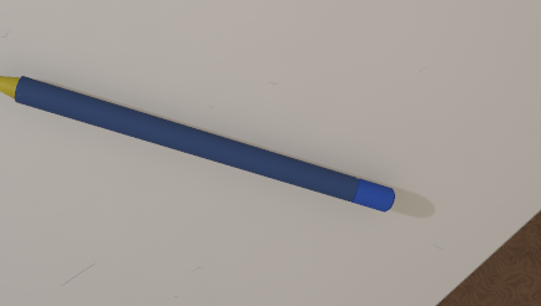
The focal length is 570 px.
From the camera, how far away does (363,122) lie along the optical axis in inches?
7.23

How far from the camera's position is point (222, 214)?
0.19 metres

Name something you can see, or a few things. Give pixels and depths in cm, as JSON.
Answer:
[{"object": "pen", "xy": [191, 141], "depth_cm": 17.4}]

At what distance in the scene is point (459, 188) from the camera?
0.632ft

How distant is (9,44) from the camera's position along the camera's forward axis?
6.70 inches

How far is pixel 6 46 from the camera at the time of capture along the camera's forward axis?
17.0cm

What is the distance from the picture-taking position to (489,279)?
1.461ft

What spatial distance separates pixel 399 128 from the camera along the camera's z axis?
7.28 inches

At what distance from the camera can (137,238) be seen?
193mm
